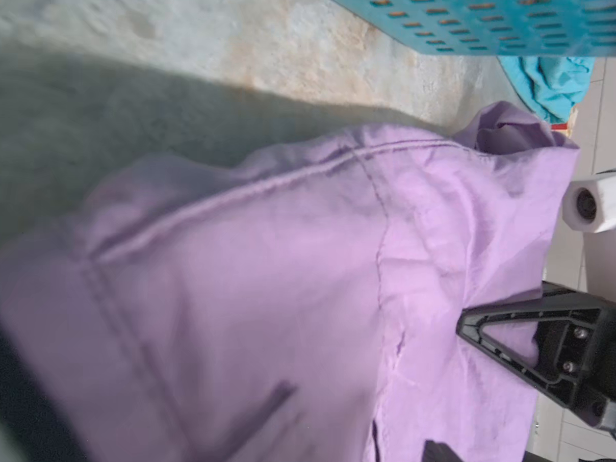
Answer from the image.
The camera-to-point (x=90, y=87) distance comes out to 7.3 cm.
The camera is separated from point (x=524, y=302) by 20.3 cm.
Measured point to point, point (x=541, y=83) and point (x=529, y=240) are 18.7 cm apart.
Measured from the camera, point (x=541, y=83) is 30.6 cm away.
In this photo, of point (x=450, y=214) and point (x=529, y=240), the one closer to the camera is point (x=450, y=214).
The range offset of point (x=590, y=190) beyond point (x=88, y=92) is 13.0 cm.
